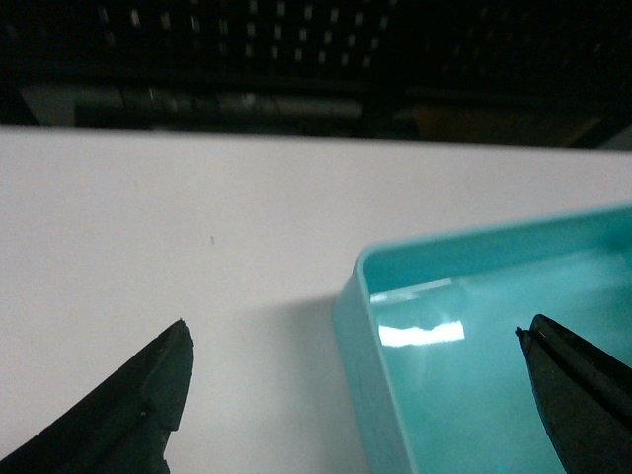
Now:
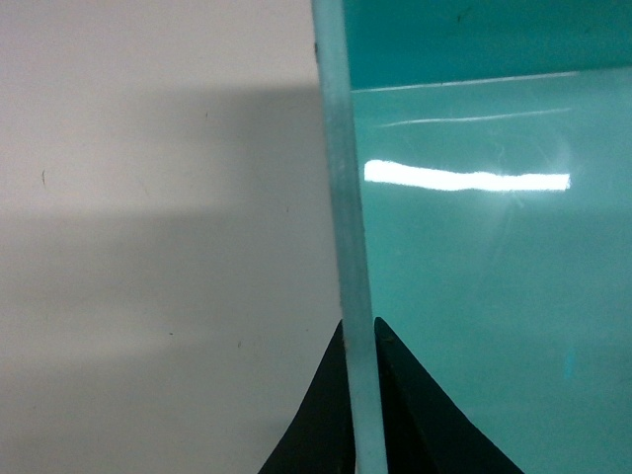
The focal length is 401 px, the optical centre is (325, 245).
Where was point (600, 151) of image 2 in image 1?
[459, 303]
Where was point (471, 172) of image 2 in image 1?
[402, 320]
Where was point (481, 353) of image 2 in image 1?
[425, 415]
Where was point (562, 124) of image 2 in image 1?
[439, 293]
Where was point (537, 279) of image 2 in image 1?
[445, 371]
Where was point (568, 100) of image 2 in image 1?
[439, 282]
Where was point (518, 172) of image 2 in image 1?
[424, 318]
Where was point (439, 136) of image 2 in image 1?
[384, 305]
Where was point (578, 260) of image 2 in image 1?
[462, 358]
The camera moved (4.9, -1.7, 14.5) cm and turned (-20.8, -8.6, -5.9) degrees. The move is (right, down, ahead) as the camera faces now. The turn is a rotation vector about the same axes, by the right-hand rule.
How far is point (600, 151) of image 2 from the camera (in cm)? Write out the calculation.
Match in image 1: (459, 303)
Lens distortion: small
Corrected for the turn = (459, 303) rotated by (20.8, 8.6, 5.9) degrees = (532, 173)
Shift in x = 532 − 600 = -68 px
Pixels from centre = 532 − 325 = 207 px
Depth = (focal length × move right − pixels from centre × move ahead) ÷ shift = (401 × 4.9 − 207 × 14.5) ÷ (-68) = (1964.9 − 3001.5) ÷ (-68) = -1036.6 ÷ (-68) = 15.2 cm
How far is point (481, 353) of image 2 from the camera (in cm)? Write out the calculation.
Match in image 1: (425, 415)
Lens distortion: small
Corrected for the turn = (425, 415) rotated by (20.8, 8.6, 5.9) degrees = (470, 276)
Shift in y = 276 − 353 = -77 px
Pixels from centre = 276 − 245 = 31 px
Depth = (focal length × move down − pixels from centre × move ahead) ÷ shift = (401 × (-1.7) − 31 × 14.5) ÷ (-77) = (-681.7 − 449.5) ÷ (-77) = -1131.2 ÷ (-77) = 14.7 cm
